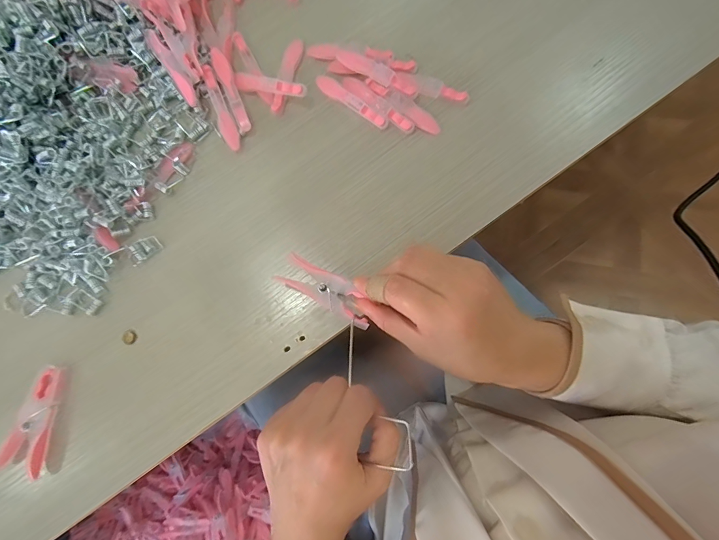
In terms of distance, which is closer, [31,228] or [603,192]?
[31,228]

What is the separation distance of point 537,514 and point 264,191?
292mm

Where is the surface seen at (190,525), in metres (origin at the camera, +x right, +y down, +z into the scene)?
(-0.285, 0.430, 0.616)

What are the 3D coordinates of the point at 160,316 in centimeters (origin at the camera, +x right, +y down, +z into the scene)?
(-16.4, 3.8, 30.1)

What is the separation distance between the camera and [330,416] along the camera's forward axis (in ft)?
0.783

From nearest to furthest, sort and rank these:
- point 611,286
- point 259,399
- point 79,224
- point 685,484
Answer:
point 685,484 → point 79,224 → point 259,399 → point 611,286

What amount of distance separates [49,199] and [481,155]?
0.354 metres

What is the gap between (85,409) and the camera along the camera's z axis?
11.18 inches

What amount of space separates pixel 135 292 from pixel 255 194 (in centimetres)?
12.8

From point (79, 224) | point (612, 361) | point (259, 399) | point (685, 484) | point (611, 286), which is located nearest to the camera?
point (685, 484)

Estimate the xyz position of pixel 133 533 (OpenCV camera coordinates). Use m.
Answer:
(-0.400, 0.466, 0.647)

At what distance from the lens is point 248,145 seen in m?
0.326

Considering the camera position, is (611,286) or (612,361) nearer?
(612,361)

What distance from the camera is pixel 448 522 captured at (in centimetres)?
22.1

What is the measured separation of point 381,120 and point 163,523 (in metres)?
0.737

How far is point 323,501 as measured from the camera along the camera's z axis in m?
0.235

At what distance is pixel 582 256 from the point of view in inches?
40.93

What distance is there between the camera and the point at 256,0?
0.355 m

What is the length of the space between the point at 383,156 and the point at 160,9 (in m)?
0.242

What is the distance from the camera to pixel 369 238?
0.990ft

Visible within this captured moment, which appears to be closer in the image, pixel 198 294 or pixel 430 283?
pixel 430 283

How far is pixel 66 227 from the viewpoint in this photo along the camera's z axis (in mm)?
298

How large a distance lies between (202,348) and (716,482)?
1.064 ft
